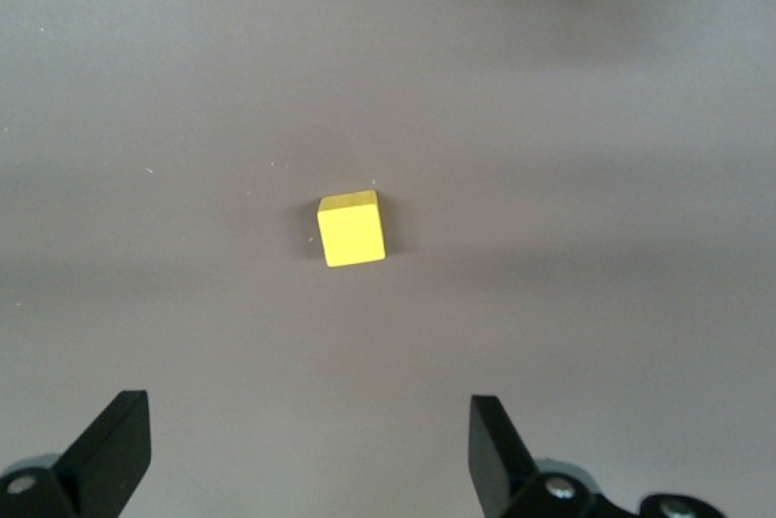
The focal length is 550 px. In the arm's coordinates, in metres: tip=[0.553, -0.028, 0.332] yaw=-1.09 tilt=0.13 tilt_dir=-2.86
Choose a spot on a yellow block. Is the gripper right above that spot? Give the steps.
Yellow block: at (349, 215)
Where the gripper would land: (344, 184)
Gap right in the picture ~ 0.006 m
Gap up in the picture ~ -0.014 m
Picture right, in the arm's axes = (cos(yaw), sin(yaw)) = (cos(-1.09), sin(-1.09)) = (0.462, -0.887)
Picture up, in the arm's axes = (-sin(yaw), cos(yaw)) = (0.887, 0.462)
Move = gap right * picture right + gap up * picture up = 0.006 * (0.462, -0.887) + (-0.014) * (0.887, 0.462) = (-0.010, -0.012) m
New position = tip + move = (0.553, -0.028) + (-0.010, -0.012) = (0.543, -0.040) m
Length of the move = sqrt((-0.010)**2 + (-0.012)**2) = 0.016 m
Lined up (within 0.02 m)? 0.016 < 0.02, so yes
